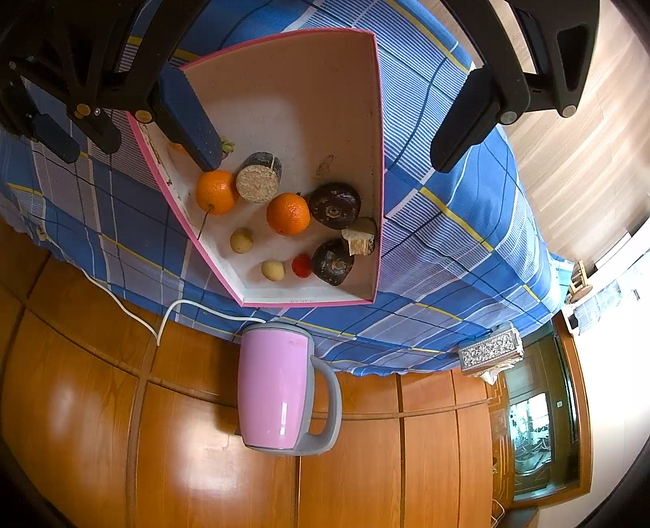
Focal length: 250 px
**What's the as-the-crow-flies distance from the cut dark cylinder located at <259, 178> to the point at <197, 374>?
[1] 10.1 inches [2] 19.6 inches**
[2] 19.6 inches

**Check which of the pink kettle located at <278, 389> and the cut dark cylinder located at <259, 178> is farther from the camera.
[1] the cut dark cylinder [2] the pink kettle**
[2] the pink kettle

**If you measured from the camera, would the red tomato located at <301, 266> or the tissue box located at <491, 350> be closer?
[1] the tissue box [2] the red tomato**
[2] the red tomato

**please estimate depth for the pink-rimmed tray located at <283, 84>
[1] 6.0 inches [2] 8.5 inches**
[1] 6.0 inches

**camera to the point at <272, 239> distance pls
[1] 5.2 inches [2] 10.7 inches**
[2] 10.7 inches

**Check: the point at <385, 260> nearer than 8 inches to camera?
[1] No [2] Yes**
[1] No

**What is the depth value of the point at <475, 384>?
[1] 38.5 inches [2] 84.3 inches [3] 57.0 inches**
[1] 38.5 inches

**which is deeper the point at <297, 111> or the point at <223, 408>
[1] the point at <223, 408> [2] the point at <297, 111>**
[1] the point at <223, 408>

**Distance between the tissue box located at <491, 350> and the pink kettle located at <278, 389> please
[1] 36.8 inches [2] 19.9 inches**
[2] 19.9 inches

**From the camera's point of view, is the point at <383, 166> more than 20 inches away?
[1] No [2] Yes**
[1] No

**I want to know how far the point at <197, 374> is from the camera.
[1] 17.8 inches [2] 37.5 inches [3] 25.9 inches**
[1] 17.8 inches

